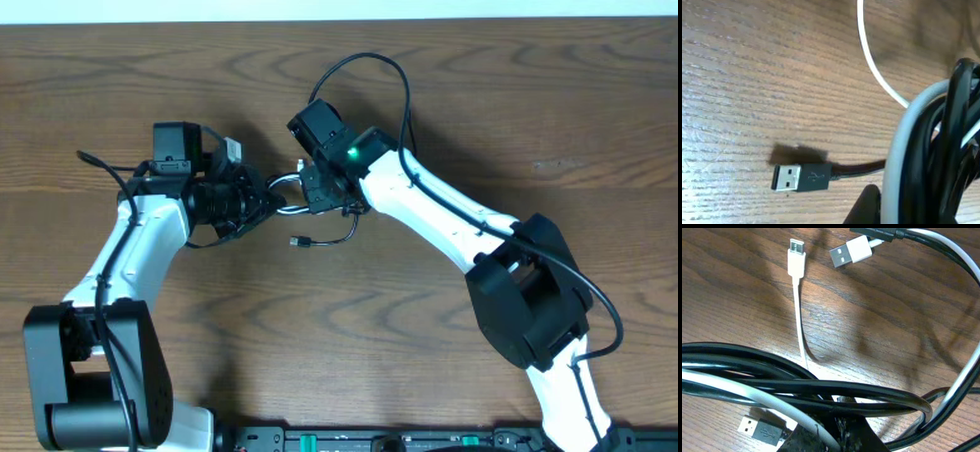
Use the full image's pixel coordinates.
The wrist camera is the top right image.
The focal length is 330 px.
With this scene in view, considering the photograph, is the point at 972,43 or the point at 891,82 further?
the point at 972,43

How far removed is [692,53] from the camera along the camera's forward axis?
138mm

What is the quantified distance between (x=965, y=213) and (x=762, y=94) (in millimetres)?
249

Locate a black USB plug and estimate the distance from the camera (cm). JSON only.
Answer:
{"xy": [798, 178], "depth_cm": 18.6}

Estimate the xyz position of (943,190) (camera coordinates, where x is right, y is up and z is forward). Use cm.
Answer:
(2.8, -2.0, 7.9)

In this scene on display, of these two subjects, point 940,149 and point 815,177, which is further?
point 815,177

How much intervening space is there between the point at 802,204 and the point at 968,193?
18.1cm

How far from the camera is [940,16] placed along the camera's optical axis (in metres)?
0.20

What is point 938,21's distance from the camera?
19.8cm

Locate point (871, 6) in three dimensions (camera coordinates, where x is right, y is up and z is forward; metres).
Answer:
(0.021, 0.055, 0.169)

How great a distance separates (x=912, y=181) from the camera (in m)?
0.08

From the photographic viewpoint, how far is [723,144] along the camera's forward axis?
0.524 ft

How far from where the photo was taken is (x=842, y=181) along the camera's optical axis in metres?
0.21

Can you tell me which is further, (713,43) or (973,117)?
(713,43)

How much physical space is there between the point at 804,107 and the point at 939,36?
9.9 cm

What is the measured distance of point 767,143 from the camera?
17.1 centimetres

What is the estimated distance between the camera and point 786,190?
18.9 cm

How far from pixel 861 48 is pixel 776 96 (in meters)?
0.05
